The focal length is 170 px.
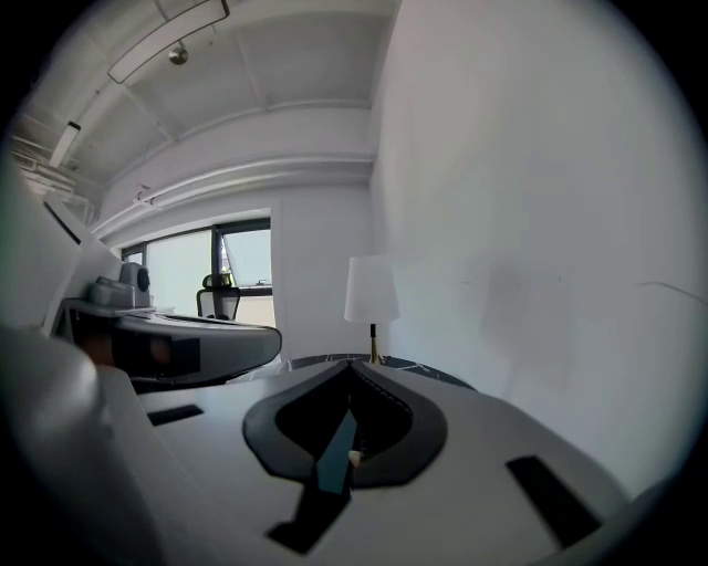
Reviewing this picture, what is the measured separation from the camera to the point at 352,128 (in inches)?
58.89

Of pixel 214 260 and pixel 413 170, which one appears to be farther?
pixel 214 260

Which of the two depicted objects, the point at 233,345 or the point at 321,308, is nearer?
the point at 233,345

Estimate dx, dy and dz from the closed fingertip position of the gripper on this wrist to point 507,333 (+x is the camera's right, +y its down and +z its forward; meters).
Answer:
(0.342, 0.063, 0.177)

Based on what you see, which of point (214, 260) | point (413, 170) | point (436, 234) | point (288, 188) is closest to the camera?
point (436, 234)

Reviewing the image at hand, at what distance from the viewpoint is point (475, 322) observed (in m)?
0.39

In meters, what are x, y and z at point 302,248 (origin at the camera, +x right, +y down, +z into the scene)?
(-0.524, -0.325, 1.621)

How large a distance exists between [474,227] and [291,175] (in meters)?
1.61

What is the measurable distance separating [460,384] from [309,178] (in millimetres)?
1904

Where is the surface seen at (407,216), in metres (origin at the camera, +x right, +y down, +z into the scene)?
(0.263, -0.321, 0.782)

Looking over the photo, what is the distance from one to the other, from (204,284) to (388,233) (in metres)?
1.91

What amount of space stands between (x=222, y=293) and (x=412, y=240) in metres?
1.90

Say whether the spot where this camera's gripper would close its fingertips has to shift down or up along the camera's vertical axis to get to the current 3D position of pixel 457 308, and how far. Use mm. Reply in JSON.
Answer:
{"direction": "down", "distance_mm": 35}

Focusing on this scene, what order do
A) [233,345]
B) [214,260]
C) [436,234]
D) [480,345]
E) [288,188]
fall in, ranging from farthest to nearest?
[214,260]
[288,188]
[436,234]
[480,345]
[233,345]

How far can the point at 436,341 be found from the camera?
23.00 inches

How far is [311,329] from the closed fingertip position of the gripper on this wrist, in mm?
1648

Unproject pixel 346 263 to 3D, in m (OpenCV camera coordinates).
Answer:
(-0.079, -0.167, 1.637)

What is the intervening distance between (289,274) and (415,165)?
1.43m

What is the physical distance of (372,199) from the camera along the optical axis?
149.3cm

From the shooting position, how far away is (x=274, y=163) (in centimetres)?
116.5

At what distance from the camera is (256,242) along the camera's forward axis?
1931 mm

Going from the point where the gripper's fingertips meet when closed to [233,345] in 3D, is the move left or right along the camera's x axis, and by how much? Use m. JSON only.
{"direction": "left", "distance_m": 0.061}

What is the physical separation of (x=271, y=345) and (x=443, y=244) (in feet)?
1.89

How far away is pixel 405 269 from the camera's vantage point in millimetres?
862

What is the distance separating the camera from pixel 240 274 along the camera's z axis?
6.395ft

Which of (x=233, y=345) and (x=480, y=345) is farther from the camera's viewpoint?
(x=480, y=345)

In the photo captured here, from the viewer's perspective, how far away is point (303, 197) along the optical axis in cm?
161.2
